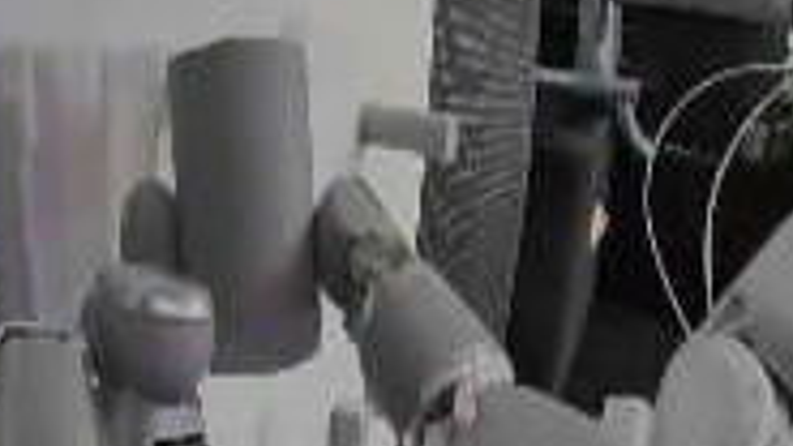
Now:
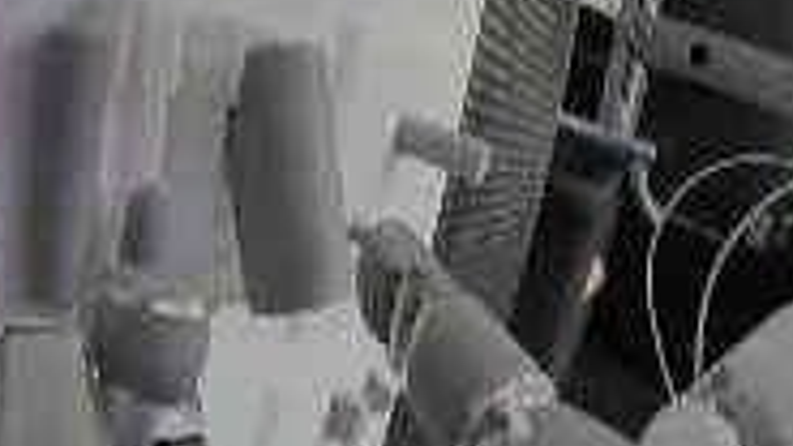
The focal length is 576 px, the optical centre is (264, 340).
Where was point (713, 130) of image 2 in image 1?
[695, 52]
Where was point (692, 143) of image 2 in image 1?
[675, 70]
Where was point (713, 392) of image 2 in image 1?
[728, 320]
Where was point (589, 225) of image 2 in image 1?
[583, 174]
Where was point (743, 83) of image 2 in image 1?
out of view
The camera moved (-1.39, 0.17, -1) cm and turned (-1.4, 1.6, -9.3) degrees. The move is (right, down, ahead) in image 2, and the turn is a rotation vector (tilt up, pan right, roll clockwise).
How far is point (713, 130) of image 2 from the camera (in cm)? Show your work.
In image 1: (695, 52)
Lens distortion: too large to triangulate
Estimated depth ~ 82.2 cm
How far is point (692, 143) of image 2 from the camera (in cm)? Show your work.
In image 1: (675, 70)
Lens distortion: too large to triangulate
Estimated depth ~ 85.5 cm
